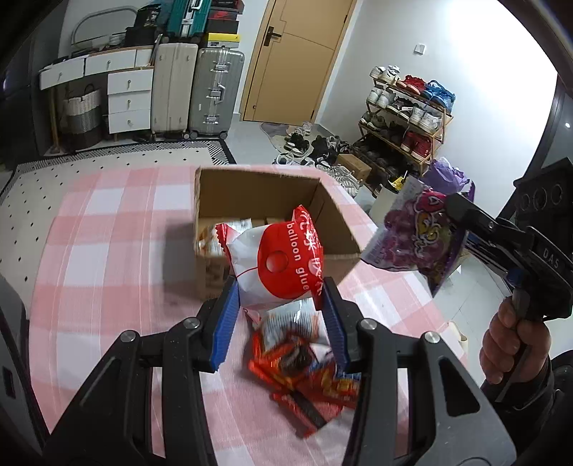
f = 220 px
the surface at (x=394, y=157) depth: 190.8 centimeters
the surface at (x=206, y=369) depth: 6.0 centimeters
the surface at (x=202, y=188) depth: 37.7 centimeters
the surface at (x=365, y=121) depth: 196.8 centimeters
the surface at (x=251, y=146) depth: 212.0 centimeters
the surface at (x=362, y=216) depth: 62.1 centimeters
